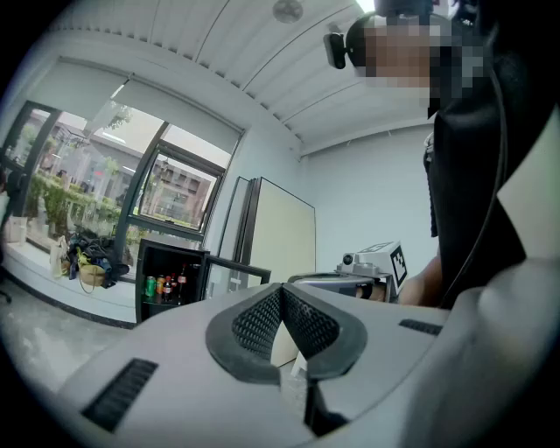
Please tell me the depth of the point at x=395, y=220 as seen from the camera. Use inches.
I'd say 40.9 inches.
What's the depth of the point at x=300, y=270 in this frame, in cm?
Estimated at 132.1 centimeters.
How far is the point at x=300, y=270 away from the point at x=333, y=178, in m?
That's roughly 1.258 meters.
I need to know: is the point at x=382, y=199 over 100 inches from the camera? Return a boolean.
false
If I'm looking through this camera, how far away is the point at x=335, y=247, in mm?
About 1414 millimeters from the camera.
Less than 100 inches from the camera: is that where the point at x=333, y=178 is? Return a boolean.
true
